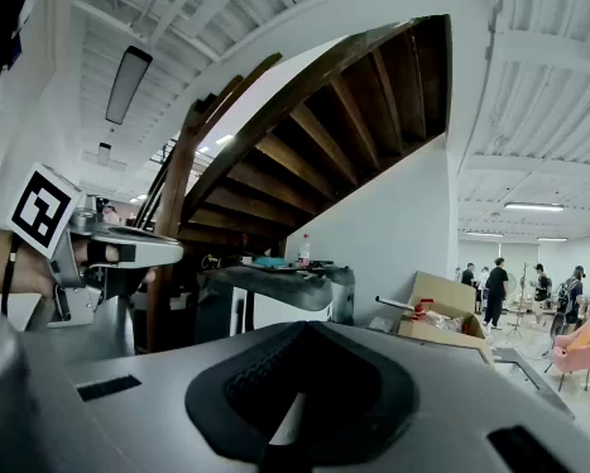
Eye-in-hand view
Q1. Estimate the distance between the camera and the point at (450, 100).
A1. It's about 0.94 m away.

Q2. Can you tell how far the wooden stair at pixel (329, 114) is from the camera?
A2. It's about 1.10 m away.

Q3. Please report the distance between the lens and the machine at pixel (277, 285).
A3. Looks like 0.82 m.

Q4. Give the 3D distance separating the point at (327, 218) and the machine at pixel (277, 285).
A4. Estimated: 1.38 m.

